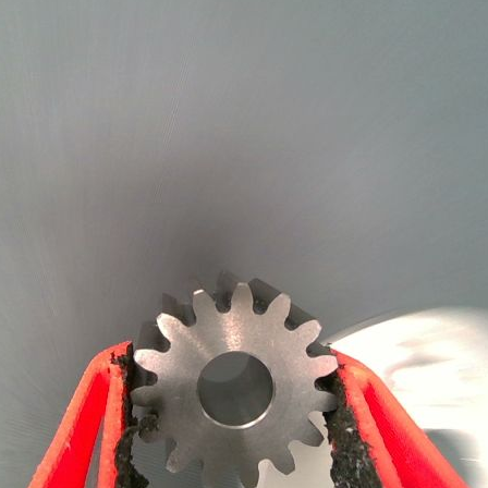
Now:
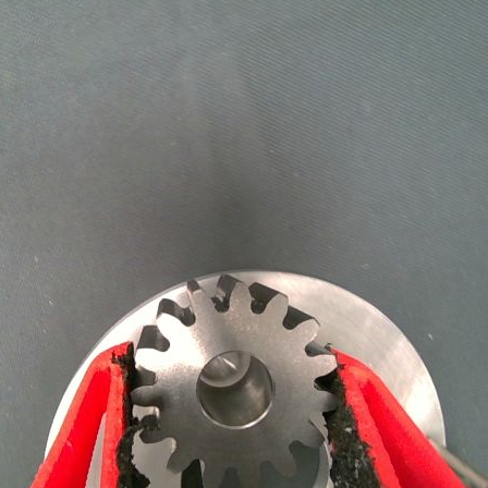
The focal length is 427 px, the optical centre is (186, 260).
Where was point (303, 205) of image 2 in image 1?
[439, 264]
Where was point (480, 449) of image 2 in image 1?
out of view
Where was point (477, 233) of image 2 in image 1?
out of view
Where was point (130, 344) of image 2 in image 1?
on the gripper
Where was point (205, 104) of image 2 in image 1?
[364, 186]
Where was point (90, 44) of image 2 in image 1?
[278, 141]
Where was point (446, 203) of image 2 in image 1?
out of view
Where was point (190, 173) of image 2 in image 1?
[352, 241]
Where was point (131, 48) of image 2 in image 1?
[308, 144]
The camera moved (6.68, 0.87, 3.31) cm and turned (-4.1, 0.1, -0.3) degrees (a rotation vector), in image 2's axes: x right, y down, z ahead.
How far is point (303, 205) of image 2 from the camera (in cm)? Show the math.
Same point in image 1: (439, 264)
Lens distortion: small
With the camera's turn undone = (439, 264) rotated by (4.1, -0.1, 0.3) degrees = (438, 235)
Parallax in x = 438 - 303 = 135 px
Pixels from centre = 438 - 186 = 252 px
Depth = (focal length * move right - pixels from centre * move ahead) / parallax = (427 * 6.68 - 252 * 3.31) / 135 = (2852.36 - 834.12) / 135 = 2018.24 / 135 = 14.9 cm
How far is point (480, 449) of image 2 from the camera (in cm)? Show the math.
Same point in image 1: out of view, so can't triangulate
Estimated depth: about 16.4 cm
